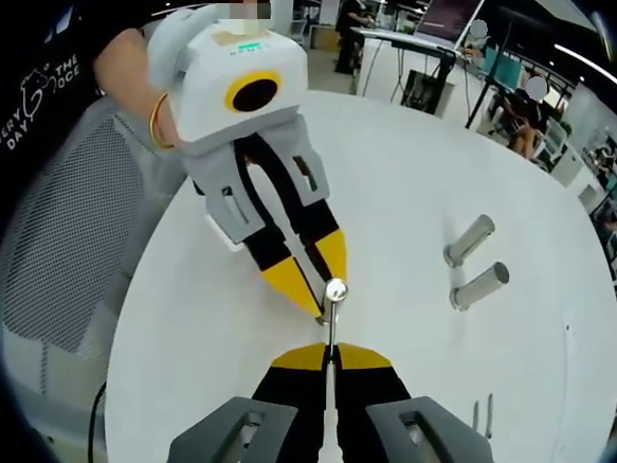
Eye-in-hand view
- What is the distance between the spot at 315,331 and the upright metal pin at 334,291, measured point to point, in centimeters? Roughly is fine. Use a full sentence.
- The Euclidean distance from the spot at 315,331 to the upright metal pin at 334,291 measures 6 cm.
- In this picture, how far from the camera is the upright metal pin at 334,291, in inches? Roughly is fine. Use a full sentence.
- From where the picture was taken, the upright metal pin at 334,291 is about 5 in away.
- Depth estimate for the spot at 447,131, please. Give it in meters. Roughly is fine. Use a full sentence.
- The distance between the lens and the spot at 447,131 is 0.38 m.
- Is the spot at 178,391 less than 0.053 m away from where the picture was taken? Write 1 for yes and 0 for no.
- 0
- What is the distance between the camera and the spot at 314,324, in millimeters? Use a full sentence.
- From the lens, the spot at 314,324 is about 166 mm away.
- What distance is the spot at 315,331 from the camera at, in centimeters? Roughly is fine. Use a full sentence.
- Looking through the camera, the spot at 315,331 is about 16 cm away.
